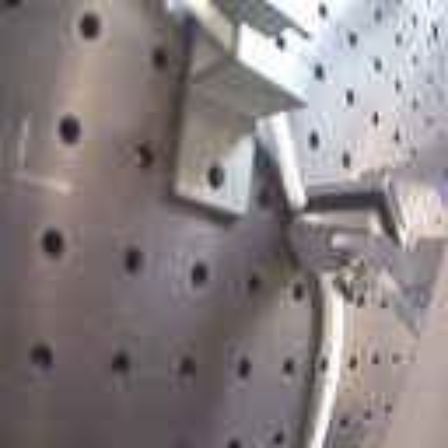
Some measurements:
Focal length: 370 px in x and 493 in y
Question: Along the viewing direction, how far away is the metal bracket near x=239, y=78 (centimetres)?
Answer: about 10.4 cm

